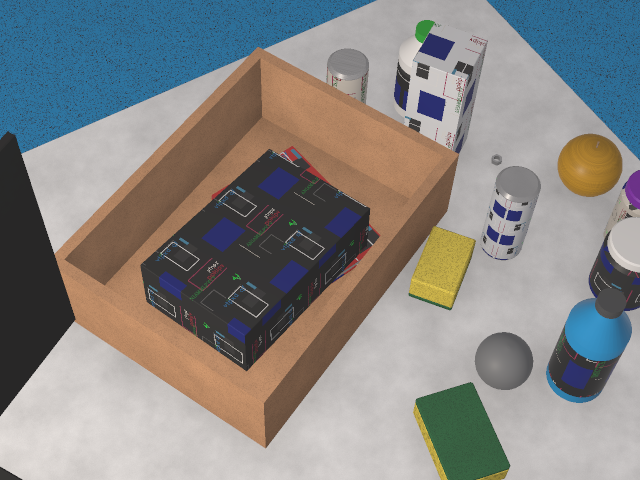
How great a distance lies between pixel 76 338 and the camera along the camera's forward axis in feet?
4.328

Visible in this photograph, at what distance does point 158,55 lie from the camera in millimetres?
2780

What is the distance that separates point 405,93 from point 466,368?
391 mm

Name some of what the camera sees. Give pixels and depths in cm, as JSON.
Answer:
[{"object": "ball", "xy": [504, 361], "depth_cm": 124.6}]

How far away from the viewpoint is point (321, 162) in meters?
1.469

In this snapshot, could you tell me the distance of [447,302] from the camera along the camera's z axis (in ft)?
4.391

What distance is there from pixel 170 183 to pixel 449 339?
1.287 feet

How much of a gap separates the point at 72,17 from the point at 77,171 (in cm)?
150.5

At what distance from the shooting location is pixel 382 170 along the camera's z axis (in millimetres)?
1429

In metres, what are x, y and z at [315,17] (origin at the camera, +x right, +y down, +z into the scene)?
(-0.012, -0.576, 2.865)

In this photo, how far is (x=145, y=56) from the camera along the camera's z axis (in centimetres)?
277.7

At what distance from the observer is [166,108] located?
1517mm

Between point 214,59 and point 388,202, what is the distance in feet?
4.741

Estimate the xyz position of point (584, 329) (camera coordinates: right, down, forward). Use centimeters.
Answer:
(28.3, 9.6, 118.4)

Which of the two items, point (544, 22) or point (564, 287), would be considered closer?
point (564, 287)

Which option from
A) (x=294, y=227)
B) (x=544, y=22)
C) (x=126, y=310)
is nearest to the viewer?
(x=126, y=310)

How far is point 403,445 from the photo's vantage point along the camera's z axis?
1.254m

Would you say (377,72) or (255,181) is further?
(377,72)
